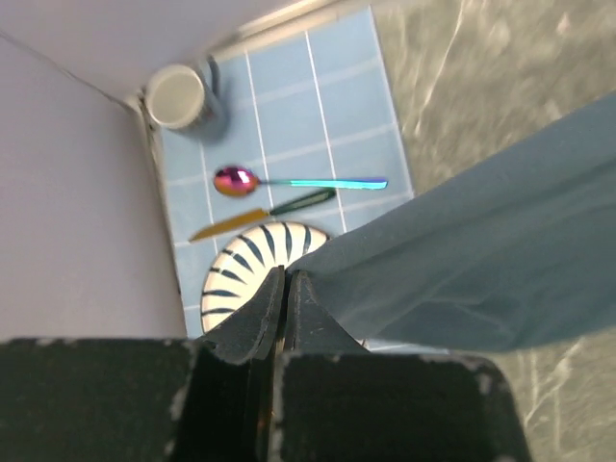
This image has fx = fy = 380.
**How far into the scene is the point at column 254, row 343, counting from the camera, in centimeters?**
7.8 cm.

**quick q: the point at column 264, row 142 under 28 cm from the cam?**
No.

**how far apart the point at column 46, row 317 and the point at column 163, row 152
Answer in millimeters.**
257 mm.

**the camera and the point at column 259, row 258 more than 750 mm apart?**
No.

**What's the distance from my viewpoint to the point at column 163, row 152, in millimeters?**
507 mm.

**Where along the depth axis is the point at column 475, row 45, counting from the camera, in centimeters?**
43.0 cm.

